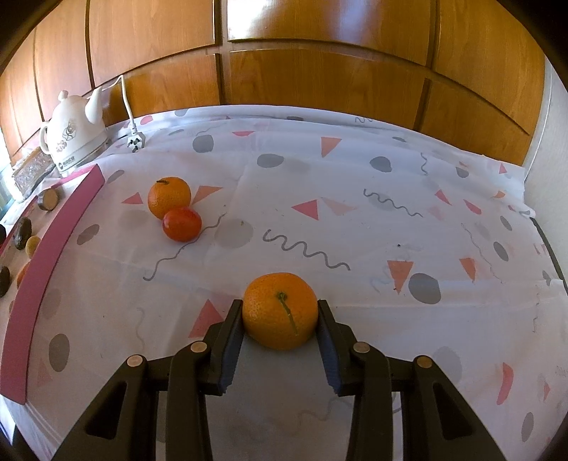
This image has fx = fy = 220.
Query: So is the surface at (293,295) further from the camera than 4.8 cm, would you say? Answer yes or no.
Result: Yes.
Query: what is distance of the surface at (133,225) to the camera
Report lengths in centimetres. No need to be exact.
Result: 17 cm.
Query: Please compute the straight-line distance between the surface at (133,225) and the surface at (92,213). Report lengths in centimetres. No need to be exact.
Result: 8 cm.
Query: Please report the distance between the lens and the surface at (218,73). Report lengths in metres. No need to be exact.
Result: 0.31 m.
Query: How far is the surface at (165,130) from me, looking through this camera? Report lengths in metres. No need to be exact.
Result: 0.34 m.
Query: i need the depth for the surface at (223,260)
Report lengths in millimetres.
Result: 150 mm.
